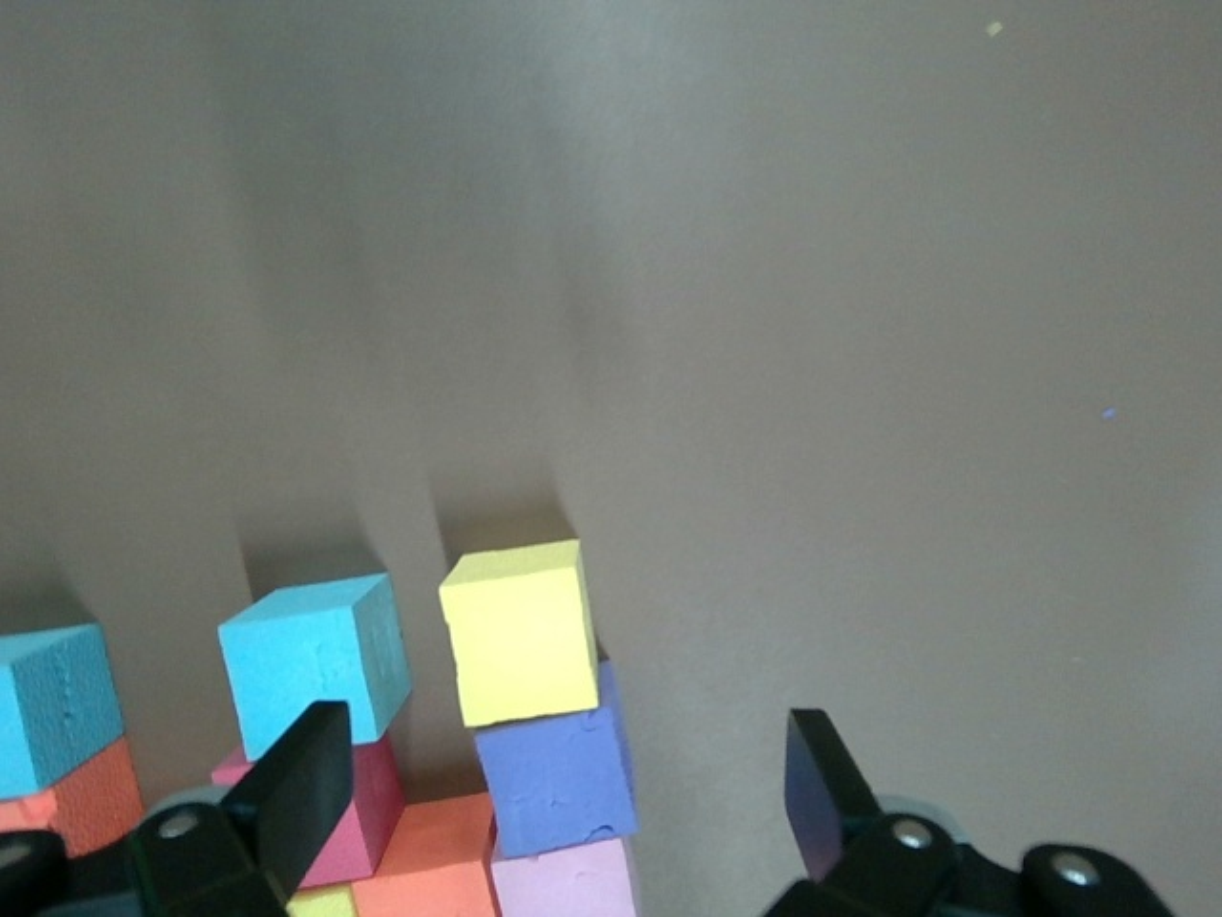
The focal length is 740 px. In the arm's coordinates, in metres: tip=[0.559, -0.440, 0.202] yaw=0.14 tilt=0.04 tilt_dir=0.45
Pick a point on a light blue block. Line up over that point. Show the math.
Light blue block: at (325, 640)
Spot straight below the gripper: (580, 588)
Error right in the picture ~ -0.109 m
Error up in the picture ~ -0.021 m
Picture right, in the arm's axes = (cos(yaw), sin(yaw)) = (cos(0.14), sin(0.14)) = (0.990, 0.140)
Picture up, in the arm's axes = (-sin(yaw), cos(yaw)) = (-0.140, 0.990)
Move = error right * picture right + error up * picture up = -0.109 * (0.990, 0.140) + (-0.021) * (-0.140, 0.990) = (-0.105, -0.036) m
New position = tip + move = (0.559, -0.440) + (-0.105, -0.036) = (0.454, -0.476) m
Distance to move = sqrt((-0.105)**2 + (-0.036)**2) = 0.111 m
Lined up already (within 0.02 m)? 0.111 >= 0.02, so no
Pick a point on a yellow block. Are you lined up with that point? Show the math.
Yellow block: at (516, 606)
Spot straight below the gripper: (580, 588)
Error right in the picture ~ -0.027 m
Error up in the picture ~ -0.006 m
Picture right, in the arm's axes = (cos(yaw), sin(yaw)) = (cos(0.14), sin(0.14)) = (0.990, 0.140)
Picture up, in the arm's axes = (-sin(yaw), cos(yaw)) = (-0.140, 0.990)
Move = error right * picture right + error up * picture up = -0.027 * (0.990, 0.140) + (-0.006) * (-0.140, 0.990) = (-0.026, -0.010) m
New position = tip + move = (0.559, -0.440) + (-0.026, -0.010) = (0.533, -0.450) m
Distance to move = sqrt((-0.026)**2 + (-0.010)**2) = 0.028 m
Lined up (within 0.02 m)? 0.028 >= 0.02, so no
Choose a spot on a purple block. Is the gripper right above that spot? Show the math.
Purple block: at (558, 772)
Spot straight below the gripper: (580, 588)
Error right in the picture ~ -0.013 m
Error up in the picture ~ -0.082 m
Picture right, in the arm's axes = (cos(yaw), sin(yaw)) = (cos(0.14), sin(0.14)) = (0.990, 0.140)
Picture up, in the arm's axes = (-sin(yaw), cos(yaw)) = (-0.140, 0.990)
Move = error right * picture right + error up * picture up = -0.013 * (0.990, 0.140) + (-0.082) * (-0.140, 0.990) = (-0.001, -0.083) m
New position = tip + move = (0.559, -0.440) + (-0.001, -0.083) = (0.558, -0.523) m
Distance to move = sqrt((-0.001)**2 + (-0.083)**2) = 0.083 m
Lined up (within 0.02 m)? 0.083 >= 0.02, so no
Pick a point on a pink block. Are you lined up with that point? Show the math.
Pink block: at (354, 849)
Spot straight below the gripper: (580, 588)
Error right in the picture ~ -0.103 m
Error up in the picture ~ -0.115 m
Picture right, in the arm's axes = (cos(yaw), sin(yaw)) = (cos(0.14), sin(0.14)) = (0.990, 0.140)
Picture up, in the arm's axes = (-sin(yaw), cos(yaw)) = (-0.140, 0.990)
Move = error right * picture right + error up * picture up = -0.103 * (0.990, 0.140) + (-0.115) * (-0.140, 0.990) = (-0.086, -0.128) m
New position = tip + move = (0.559, -0.440) + (-0.086, -0.128) = (0.473, -0.568) m
Distance to move = sqrt((-0.086)**2 + (-0.128)**2) = 0.154 m
Lined up (within 0.02 m)? 0.154 >= 0.02, so no
